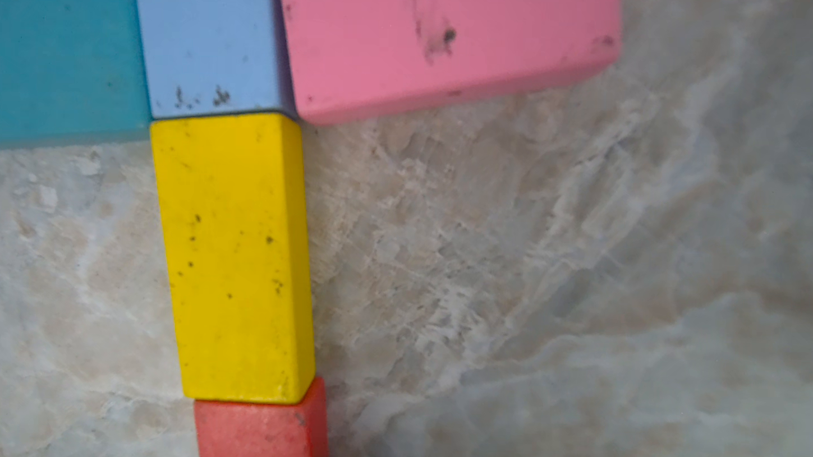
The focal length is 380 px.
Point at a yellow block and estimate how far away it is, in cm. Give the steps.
Location: (230, 160)
Edge pixels: (225, 116), (242, 400)
Size in the image = sqrt((242 - 225)**2 + (400 - 116)**2) = 285 px
Real size ~ 6.0 cm
Distance from the camera = focal length * real size / size in the image = 380 * 6.0 / 285 = 8.0 cm
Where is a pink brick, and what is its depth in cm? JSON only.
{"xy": [428, 18], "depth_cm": 7.0}
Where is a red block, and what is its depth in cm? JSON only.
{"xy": [264, 450], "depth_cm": 9.0}
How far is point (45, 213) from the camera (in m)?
0.105
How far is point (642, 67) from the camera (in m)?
0.080
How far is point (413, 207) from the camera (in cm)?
9.1
